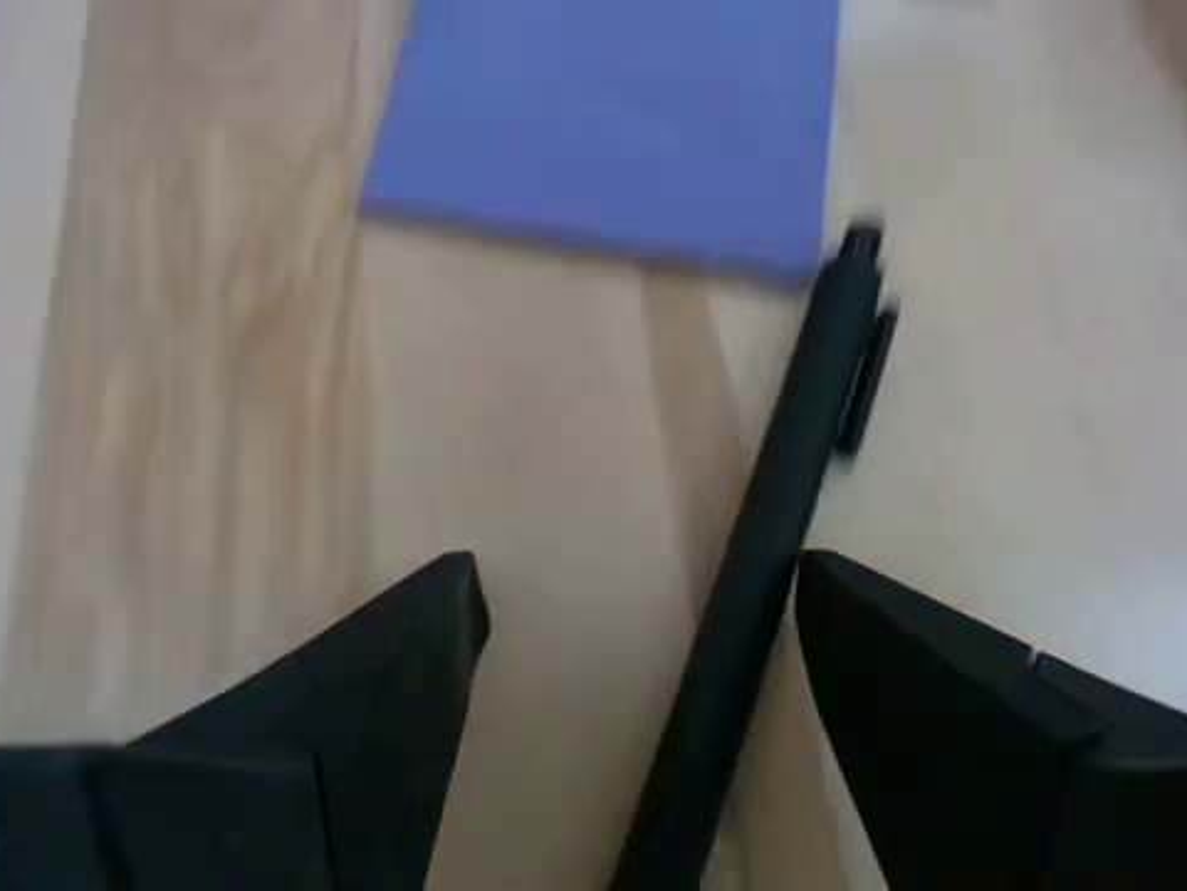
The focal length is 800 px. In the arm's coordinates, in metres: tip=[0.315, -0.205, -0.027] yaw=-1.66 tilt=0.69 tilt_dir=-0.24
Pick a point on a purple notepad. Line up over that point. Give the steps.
Purple notepad: pixel (612, 124)
Going straight down, the gripper lands at: (634, 597)
Offset right in the image: about -0.002 m
Offset up in the image: about 0.079 m
Image right, in the arm's axes = (cos(yaw), sin(yaw)) = (cos(-1.66), sin(-1.66)) = (-0.089, -0.996)
Image up, in the arm's axes = (-sin(yaw), cos(yaw)) = (0.996, -0.089)
Move = offset right * image right + offset up * image up = -0.002 * (-0.089, -0.996) + 0.079 * (0.996, -0.089) = (0.079, -0.005) m
Target = tip + move = (0.315, -0.205) + (0.079, -0.005) = (0.394, -0.210) m
Distance to move = sqrt(0.079^2 + (-0.005)^2) = 0.079 m
Lined up to begin with (within 0.02 m)? 0.079 >= 0.02, so no
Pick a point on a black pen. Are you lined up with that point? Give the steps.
Black pen: pixel (772, 523)
Going straight down, the gripper lands at: (634, 597)
Offset right in the image: about 0.018 m
Offset up in the image: about 0.009 m
Image right, in the arm's axes = (cos(yaw), sin(yaw)) = (cos(-1.66), sin(-1.66)) = (-0.089, -0.996)
Image up, in the arm's axes = (-sin(yaw), cos(yaw)) = (0.996, -0.089)
Move = offset right * image right + offset up * image up = 0.018 * (-0.089, -0.996) + 0.009 * (0.996, -0.089) = (0.007, -0.019) m
Target = tip + move = (0.315, -0.205) + (0.007, -0.019) = (0.322, -0.224) m
Distance to move = sqrt(0.007^2 + (-0.019)^2) = 0.02025 m
Lined up (within 0.02 m)? 0.02025 >= 0.02, so no
